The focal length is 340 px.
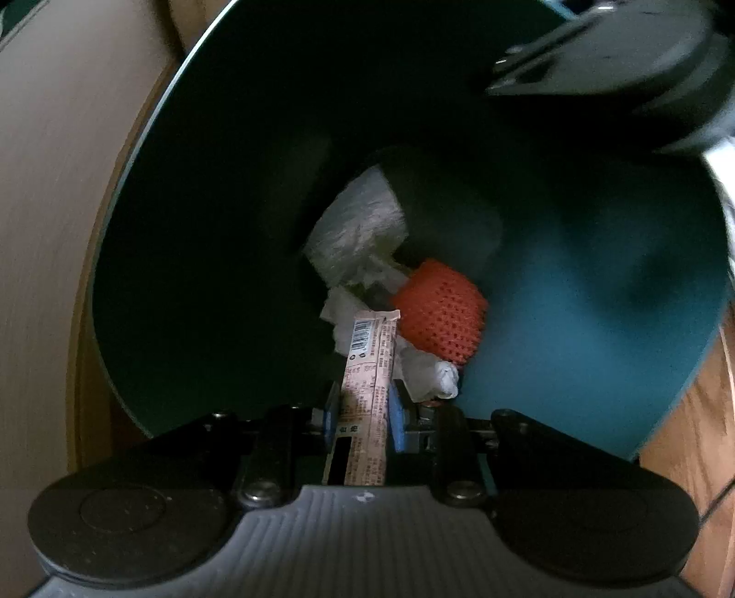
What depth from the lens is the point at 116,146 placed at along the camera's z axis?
316 millimetres

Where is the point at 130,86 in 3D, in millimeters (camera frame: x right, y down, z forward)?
(-334, -309, 315)

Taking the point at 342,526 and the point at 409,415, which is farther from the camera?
the point at 409,415

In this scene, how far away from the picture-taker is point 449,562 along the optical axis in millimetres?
40

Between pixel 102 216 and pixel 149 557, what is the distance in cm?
41.8

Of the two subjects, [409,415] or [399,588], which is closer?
[399,588]

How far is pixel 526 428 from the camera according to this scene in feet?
0.27

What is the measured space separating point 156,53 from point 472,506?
0.66 metres

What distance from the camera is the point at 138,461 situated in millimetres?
59

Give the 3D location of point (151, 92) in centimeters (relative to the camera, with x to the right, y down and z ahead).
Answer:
(-34.8, -34.4, 38.3)

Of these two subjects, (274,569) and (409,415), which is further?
(409,415)

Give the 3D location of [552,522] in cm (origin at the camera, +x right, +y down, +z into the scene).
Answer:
(3.3, 3.8, 4.5)

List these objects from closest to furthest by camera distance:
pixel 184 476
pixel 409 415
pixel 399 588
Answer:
pixel 399 588, pixel 184 476, pixel 409 415

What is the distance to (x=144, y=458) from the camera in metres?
0.06

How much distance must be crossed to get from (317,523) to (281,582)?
1.5 centimetres

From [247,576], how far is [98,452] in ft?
1.20

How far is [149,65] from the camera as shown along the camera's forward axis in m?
0.35

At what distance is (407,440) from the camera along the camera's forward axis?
9.7 cm

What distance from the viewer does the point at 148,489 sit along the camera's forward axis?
5.1 centimetres

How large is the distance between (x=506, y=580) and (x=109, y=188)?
48.1cm

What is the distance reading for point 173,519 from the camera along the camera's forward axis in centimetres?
4.5

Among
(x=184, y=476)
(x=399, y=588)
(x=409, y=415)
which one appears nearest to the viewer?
(x=399, y=588)

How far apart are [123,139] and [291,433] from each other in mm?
474
